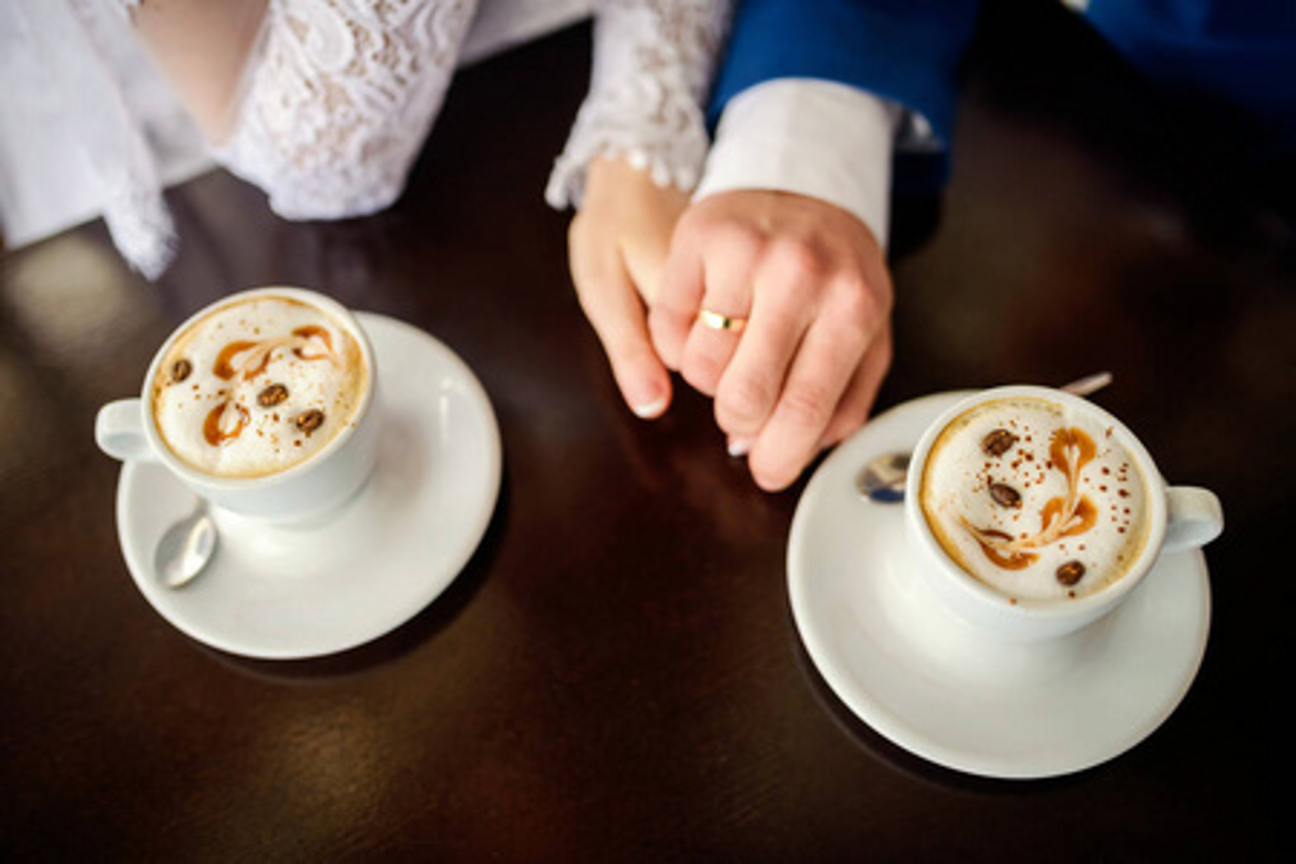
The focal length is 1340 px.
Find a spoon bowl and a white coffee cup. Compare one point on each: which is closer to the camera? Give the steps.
Spoon bowl: pixel (185, 548), depth ~ 53.2 cm
White coffee cup: pixel (1061, 612), depth ~ 45.1 cm
Depths: 45.1 < 53.2
Closer to the camera: white coffee cup
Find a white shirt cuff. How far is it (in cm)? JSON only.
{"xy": [807, 145], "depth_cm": 60.3}
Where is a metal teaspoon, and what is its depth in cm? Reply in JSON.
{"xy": [897, 465], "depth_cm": 53.9}
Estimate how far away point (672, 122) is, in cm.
64.7
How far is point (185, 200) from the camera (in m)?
0.649
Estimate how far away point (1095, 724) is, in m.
0.480
